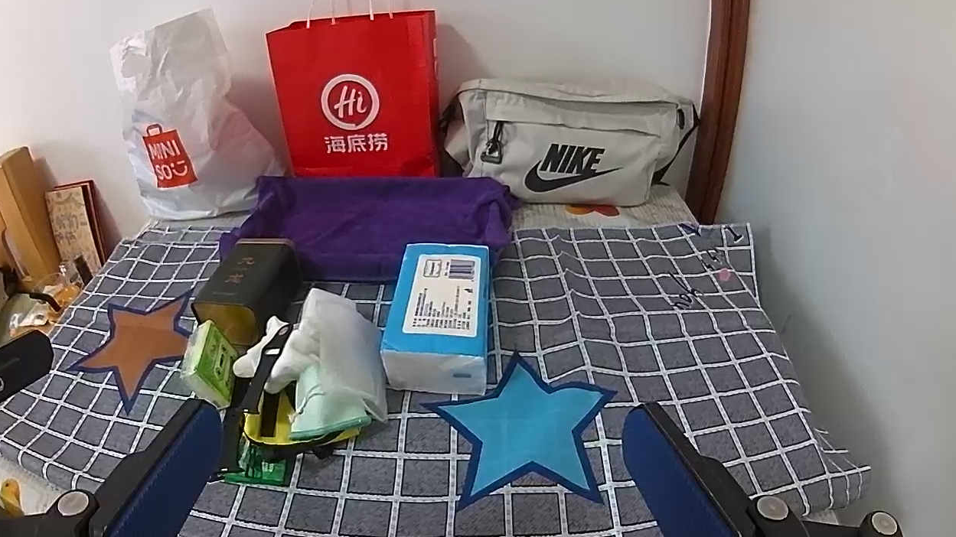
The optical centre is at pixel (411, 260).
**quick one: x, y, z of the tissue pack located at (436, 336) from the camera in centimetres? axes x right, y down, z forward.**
[1.2, 5.8, 40.1]

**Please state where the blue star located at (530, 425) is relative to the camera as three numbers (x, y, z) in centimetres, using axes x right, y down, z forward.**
[9.1, 13.3, 37.7]

